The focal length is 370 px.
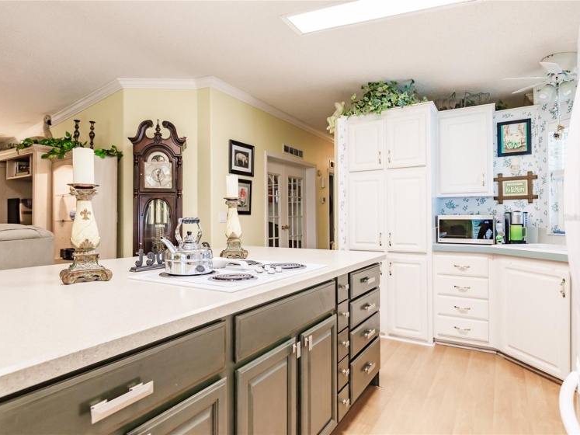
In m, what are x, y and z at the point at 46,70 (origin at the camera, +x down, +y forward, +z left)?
(-1.39, 3.39, 2.30)

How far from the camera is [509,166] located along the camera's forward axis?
375 cm

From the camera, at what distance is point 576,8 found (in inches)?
92.9

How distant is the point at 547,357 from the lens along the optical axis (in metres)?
2.61

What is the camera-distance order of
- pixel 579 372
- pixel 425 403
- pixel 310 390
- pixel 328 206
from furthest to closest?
pixel 328 206 → pixel 425 403 → pixel 310 390 → pixel 579 372

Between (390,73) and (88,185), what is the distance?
9.75ft

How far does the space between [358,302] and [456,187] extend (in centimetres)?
219

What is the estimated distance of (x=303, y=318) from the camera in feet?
4.88

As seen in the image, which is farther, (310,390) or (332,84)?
(332,84)

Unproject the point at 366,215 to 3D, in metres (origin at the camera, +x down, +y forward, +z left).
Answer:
(-0.02, 3.64, -0.76)

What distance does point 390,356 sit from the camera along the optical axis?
10.0 feet

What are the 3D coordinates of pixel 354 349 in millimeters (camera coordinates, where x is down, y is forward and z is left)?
(722, 2016, -352)

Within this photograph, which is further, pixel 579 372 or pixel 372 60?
pixel 372 60

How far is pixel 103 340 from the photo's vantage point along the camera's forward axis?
27.8 inches

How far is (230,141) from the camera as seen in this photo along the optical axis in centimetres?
388

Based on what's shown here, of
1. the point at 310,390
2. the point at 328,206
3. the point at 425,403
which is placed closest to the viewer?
the point at 310,390

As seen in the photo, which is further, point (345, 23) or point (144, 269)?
point (345, 23)

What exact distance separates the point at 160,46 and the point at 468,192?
308cm

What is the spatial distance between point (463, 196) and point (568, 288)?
1420 mm

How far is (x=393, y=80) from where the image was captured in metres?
3.58

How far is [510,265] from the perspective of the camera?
2965 mm

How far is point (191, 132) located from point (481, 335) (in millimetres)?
3312

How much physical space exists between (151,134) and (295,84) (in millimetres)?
1555
